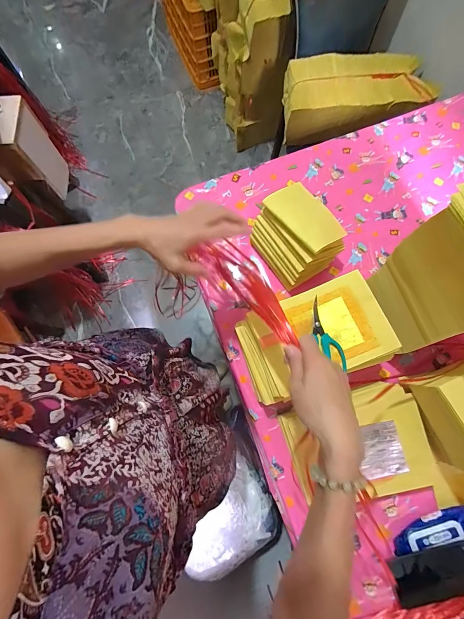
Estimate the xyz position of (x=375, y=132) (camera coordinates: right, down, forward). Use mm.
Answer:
(369, -454, 765)

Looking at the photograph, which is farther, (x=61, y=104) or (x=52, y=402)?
(x=61, y=104)

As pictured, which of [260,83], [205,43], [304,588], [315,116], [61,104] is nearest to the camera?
[304,588]

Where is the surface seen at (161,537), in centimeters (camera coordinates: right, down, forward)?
(-5.1, 16.4, 21.4)

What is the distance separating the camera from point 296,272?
2.004 ft

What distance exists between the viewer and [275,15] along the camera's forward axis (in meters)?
1.04

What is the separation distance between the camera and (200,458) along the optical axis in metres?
0.43

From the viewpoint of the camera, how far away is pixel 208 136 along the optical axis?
1669mm

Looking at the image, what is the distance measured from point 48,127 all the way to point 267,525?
74.95 inches

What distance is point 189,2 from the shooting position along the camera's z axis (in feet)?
4.50

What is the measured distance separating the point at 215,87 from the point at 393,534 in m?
2.02

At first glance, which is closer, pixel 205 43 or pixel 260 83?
pixel 260 83

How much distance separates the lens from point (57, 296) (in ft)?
4.58

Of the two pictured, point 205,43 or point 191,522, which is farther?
point 205,43

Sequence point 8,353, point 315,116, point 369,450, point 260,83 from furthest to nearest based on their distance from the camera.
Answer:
1. point 260,83
2. point 315,116
3. point 369,450
4. point 8,353

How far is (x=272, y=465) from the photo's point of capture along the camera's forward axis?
59.5 centimetres

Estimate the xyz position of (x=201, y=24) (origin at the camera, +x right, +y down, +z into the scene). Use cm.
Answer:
(-14.6, -135.1, 141.2)

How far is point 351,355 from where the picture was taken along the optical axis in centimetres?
52.8

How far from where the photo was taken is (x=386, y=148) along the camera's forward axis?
29.60 inches

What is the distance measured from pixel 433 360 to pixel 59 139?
184.7 centimetres

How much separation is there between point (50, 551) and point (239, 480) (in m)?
0.70

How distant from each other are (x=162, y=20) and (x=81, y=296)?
1.64 meters

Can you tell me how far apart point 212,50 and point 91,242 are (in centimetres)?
162.1
